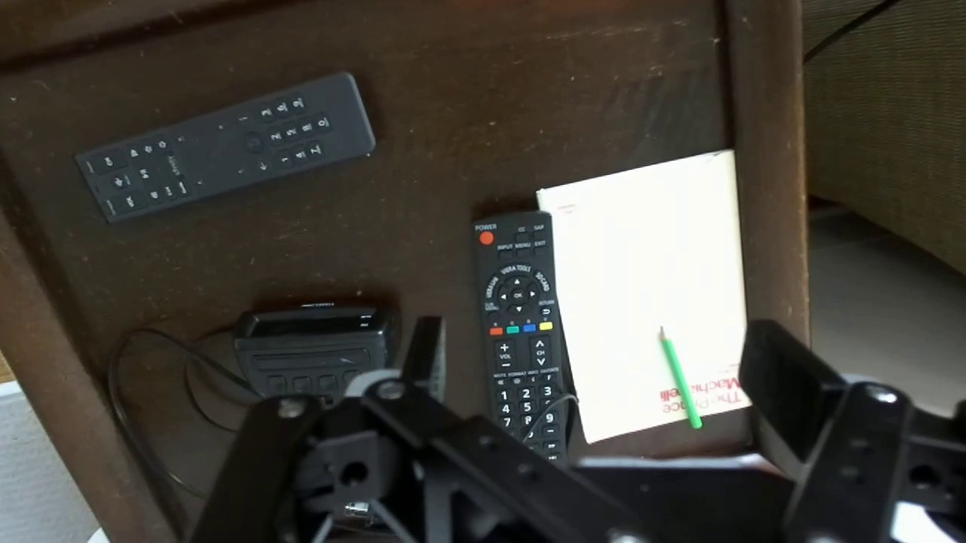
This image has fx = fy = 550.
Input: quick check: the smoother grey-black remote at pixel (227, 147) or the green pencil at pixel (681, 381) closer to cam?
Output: the smoother grey-black remote
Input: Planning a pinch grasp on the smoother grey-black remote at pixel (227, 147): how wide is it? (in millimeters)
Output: 45 millimeters
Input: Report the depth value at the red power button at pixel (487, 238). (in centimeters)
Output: 33.6 centimeters
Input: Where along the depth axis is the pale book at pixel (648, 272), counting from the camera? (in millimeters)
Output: 363 millimeters
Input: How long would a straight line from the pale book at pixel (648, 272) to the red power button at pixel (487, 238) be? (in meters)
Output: 0.111 meters
